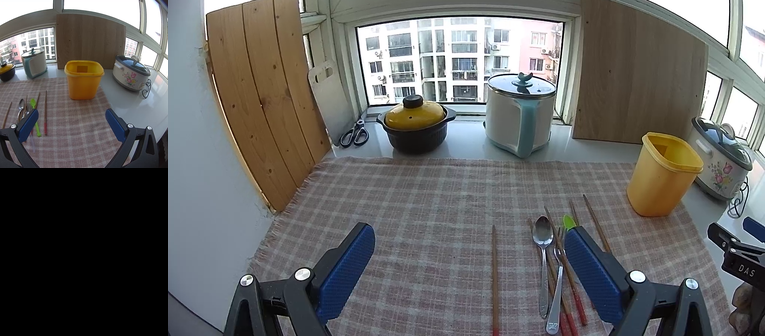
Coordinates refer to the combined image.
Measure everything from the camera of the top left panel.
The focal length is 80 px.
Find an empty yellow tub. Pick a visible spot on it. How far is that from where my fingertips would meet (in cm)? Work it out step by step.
Where the fingertips would meet: pixel (72, 107), depth ~ 12.9 cm
Empty yellow tub: pixel (84, 82), depth ~ 27.7 cm
Forward = object depth - fingertip depth = 27.7 - 12.9 = 14.8 cm
Right of the fingertips ~ 4.1 cm
Down from the fingertips ~ -4.7 cm
Distance = sqrt(forward**2 + right**2 + down**2) = sqrt(14.8**2 + 4.1**2 + (-4.7)**2) = 16.1 cm
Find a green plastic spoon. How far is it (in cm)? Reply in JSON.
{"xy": [33, 102], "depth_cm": 31.7}
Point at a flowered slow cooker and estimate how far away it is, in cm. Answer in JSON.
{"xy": [131, 73], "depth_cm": 33.1}
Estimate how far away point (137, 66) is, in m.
0.357
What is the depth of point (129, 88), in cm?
37.6
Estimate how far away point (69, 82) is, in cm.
29.4
